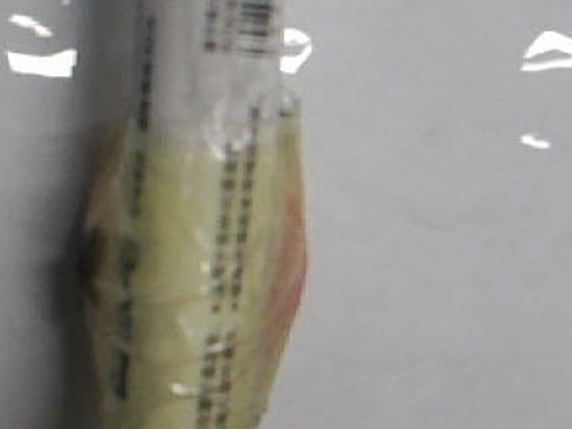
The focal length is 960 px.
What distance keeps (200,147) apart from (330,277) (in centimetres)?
4.6

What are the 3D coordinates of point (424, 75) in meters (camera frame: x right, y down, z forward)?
(0.018, -0.019, 0.135)

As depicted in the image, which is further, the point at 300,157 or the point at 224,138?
the point at 300,157

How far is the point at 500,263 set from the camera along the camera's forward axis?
5.79 inches

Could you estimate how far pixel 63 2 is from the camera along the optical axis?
11.6 cm

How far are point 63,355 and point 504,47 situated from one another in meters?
0.07

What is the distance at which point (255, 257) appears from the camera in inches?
4.05

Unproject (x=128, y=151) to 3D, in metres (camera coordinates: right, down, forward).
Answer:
(-0.016, -0.007, 0.100)

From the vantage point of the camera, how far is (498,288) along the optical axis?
148 mm

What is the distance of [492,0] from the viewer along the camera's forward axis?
13.6cm

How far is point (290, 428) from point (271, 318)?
0.03 m

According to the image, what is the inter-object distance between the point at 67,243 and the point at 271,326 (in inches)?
1.16

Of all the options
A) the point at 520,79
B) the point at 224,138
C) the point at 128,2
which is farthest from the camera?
the point at 520,79

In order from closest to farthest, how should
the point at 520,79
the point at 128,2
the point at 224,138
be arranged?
the point at 224,138
the point at 128,2
the point at 520,79

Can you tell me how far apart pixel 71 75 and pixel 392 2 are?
0.143ft

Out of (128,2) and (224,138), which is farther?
(128,2)

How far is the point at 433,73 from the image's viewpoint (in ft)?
0.45

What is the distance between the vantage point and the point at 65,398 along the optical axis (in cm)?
12.9

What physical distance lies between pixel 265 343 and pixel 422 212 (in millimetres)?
37

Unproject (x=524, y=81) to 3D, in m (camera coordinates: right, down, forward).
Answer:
(0.033, -0.018, 0.141)

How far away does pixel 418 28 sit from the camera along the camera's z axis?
0.437 feet

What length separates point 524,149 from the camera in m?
0.14

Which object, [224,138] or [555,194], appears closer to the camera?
[224,138]
